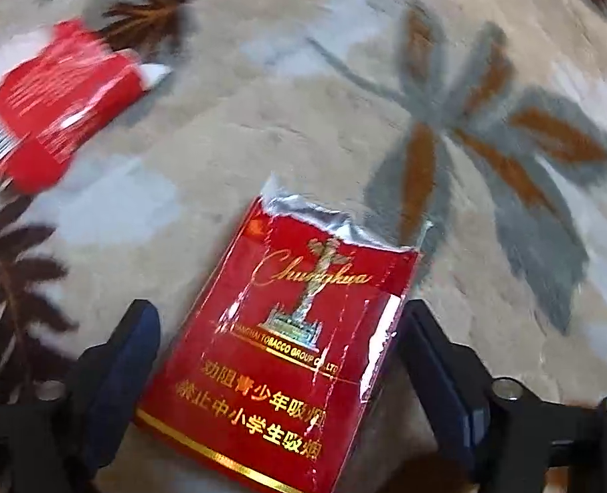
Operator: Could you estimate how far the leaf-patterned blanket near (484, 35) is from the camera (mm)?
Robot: 179 mm.
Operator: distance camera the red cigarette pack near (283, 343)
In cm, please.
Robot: 10.6 cm.
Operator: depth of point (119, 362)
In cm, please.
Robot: 8.3 cm.
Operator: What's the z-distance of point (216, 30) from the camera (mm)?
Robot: 179 mm.
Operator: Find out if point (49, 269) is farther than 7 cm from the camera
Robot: Yes.
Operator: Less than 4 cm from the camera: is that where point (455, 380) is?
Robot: No.
